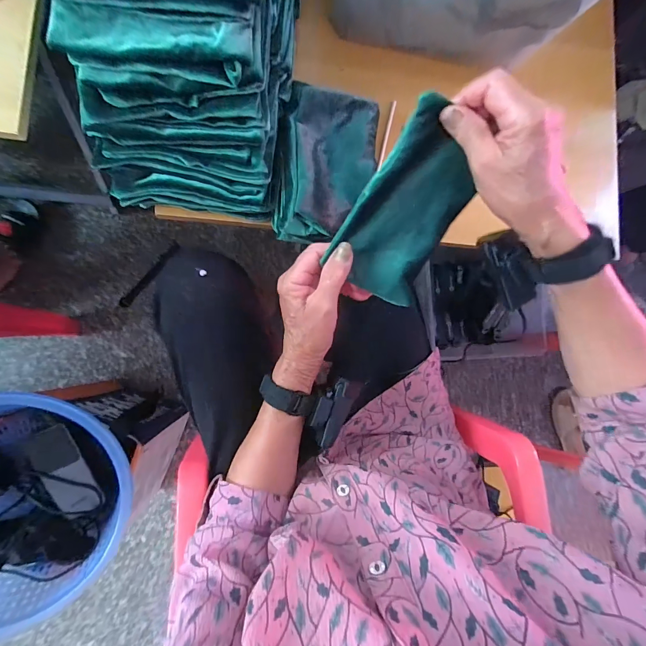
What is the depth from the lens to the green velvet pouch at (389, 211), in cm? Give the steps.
Edge pixels: (449, 103), (348, 276)
Actual span across the view ≈ 18.3 cm
Span in the image = √((449 − 348)² + (276 − 103)²) = 200 px
Focal length ≈ 340 px
Depth = focal length × actual span / span in the image = 340 × 18.3 / 200 = 31.1 cm
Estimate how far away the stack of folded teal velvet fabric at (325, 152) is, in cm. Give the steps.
Edge pixels: (328, 89), (307, 244)
Actual span across the view ≈ 17.5 cm
Span in the image = √((328 − 307)² + (244 − 89)²) = 156 px
Depth = focal length × actual span / span in the image = 340 × 17.5 / 156 = 38.1 cm
